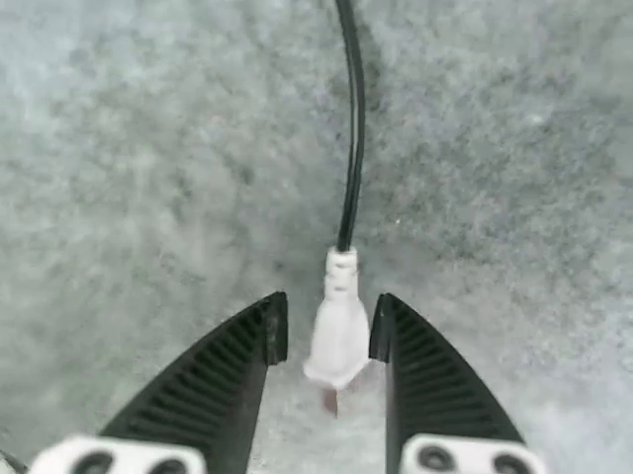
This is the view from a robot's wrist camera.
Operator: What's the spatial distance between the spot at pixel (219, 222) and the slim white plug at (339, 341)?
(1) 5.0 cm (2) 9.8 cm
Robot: (1) 5.0 cm
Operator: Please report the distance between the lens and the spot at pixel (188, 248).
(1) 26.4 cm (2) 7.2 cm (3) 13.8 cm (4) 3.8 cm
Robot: (3) 13.8 cm
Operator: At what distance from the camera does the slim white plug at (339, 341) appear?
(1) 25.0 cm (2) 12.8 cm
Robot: (2) 12.8 cm
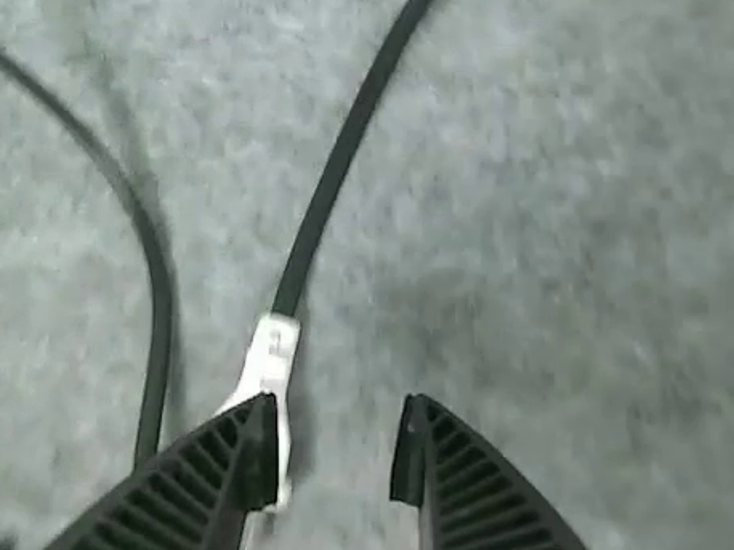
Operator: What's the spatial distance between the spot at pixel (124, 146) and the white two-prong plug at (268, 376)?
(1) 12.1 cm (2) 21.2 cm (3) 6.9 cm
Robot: (3) 6.9 cm
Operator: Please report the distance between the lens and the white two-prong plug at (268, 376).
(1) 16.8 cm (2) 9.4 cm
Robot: (1) 16.8 cm
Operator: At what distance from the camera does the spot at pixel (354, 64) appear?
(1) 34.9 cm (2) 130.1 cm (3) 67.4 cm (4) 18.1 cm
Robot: (4) 18.1 cm
